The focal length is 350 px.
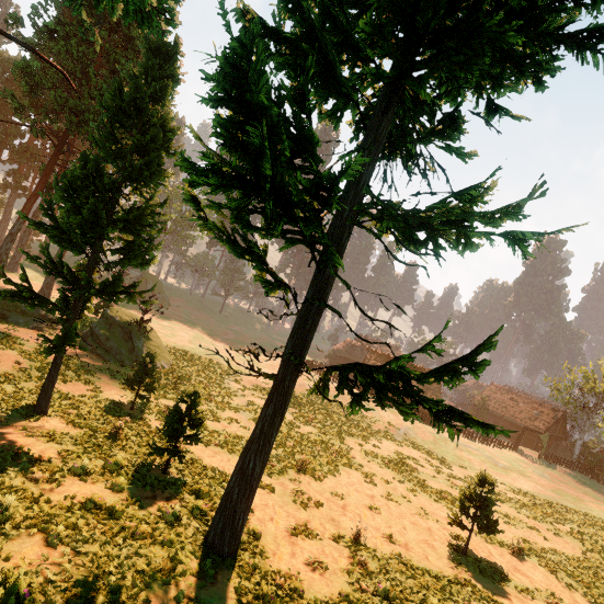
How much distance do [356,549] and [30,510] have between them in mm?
10779

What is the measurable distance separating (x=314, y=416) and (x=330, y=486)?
10.8 meters

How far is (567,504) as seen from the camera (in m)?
30.4

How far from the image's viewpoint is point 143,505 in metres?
10.5

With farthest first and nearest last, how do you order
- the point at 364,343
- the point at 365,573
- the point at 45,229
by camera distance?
the point at 364,343 > the point at 45,229 > the point at 365,573

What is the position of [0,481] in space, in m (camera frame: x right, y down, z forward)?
(-7.93, 4.73, 8.72)

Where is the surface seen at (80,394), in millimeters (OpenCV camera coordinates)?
(-12247, 5095, 18637)

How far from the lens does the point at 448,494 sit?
23022mm

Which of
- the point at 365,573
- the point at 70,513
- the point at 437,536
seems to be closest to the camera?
the point at 70,513

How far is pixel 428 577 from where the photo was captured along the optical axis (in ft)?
41.3

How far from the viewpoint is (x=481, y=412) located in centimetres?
6450

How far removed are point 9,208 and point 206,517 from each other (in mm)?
60053

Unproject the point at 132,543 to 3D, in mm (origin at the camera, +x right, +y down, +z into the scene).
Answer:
(-4387, 6215, 8696)

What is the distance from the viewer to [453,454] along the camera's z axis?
36.8 metres

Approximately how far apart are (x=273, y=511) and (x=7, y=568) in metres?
9.59

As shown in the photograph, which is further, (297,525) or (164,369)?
(164,369)

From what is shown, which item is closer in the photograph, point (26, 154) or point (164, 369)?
point (164, 369)

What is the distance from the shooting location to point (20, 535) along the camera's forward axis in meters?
7.50

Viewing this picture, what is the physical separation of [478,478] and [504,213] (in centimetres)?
1216

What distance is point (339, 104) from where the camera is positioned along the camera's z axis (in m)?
10.8

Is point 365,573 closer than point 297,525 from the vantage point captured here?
Yes

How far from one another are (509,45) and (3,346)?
26.7 meters

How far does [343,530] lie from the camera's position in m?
14.4
